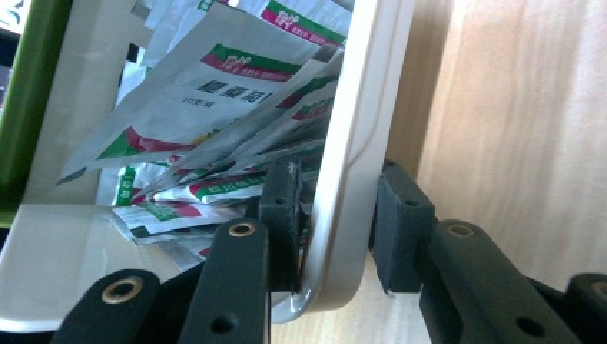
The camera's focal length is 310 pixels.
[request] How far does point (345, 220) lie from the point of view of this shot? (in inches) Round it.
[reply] 3in.
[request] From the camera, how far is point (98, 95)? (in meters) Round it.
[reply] 0.16m.
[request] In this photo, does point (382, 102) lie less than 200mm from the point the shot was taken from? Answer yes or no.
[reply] Yes.
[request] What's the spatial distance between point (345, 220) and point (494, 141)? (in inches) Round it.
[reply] 2in.
